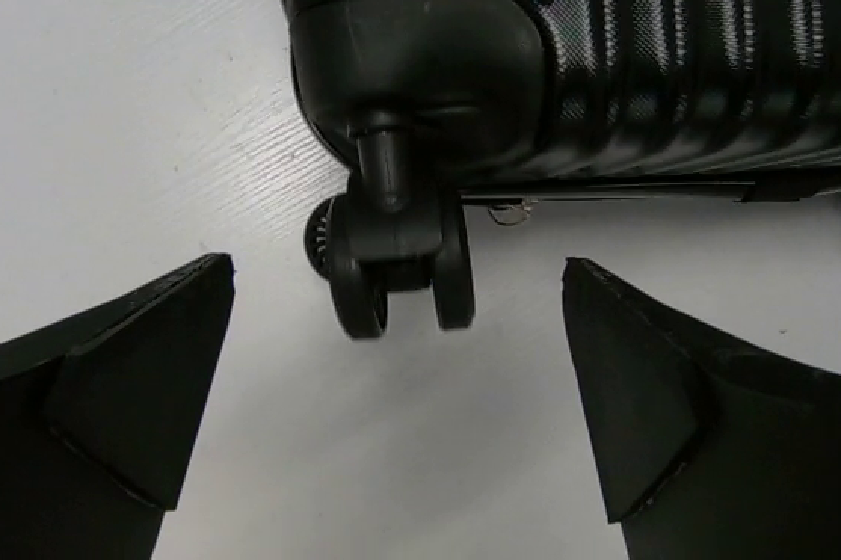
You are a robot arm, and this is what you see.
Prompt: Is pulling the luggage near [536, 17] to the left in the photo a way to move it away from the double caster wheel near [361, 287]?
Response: No.

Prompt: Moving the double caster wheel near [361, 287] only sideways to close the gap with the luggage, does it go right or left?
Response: Right.

